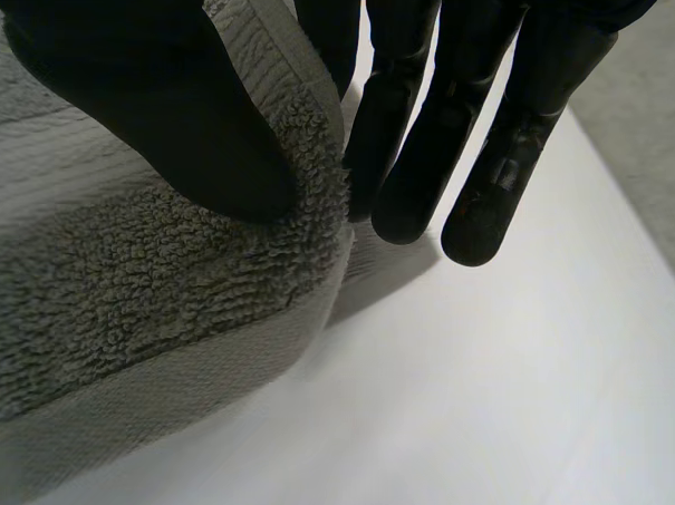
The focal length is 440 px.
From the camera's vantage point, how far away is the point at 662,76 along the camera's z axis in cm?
51.9

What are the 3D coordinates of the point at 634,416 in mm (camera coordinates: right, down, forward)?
(278, 154, 408)

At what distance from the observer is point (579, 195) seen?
0.51 meters

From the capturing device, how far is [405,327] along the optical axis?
0.971 feet

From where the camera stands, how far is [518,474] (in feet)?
1.01

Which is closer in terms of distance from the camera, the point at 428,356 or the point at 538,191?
the point at 428,356

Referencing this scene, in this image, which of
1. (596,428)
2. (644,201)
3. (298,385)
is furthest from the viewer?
(644,201)

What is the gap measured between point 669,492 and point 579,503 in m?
0.14

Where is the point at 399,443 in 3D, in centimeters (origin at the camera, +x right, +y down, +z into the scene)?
(3.8, 11.6, 26.7)

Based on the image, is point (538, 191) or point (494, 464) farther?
point (538, 191)

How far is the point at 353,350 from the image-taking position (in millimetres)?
270

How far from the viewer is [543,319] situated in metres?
0.38

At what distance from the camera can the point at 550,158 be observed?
19.91 inches

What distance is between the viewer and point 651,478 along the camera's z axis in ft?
1.28

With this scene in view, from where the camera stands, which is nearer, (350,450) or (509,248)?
(350,450)

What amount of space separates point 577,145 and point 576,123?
4.6 cm

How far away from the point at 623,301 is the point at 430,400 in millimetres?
314

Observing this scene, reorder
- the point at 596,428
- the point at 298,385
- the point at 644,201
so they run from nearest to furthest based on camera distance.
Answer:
the point at 298,385
the point at 596,428
the point at 644,201

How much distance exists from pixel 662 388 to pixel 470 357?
28.5cm

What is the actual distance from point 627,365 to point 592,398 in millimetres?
83

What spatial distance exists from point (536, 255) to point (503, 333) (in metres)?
0.11

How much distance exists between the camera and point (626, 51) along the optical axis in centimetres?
53.5

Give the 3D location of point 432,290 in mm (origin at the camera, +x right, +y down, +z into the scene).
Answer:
(69, 28, 319)
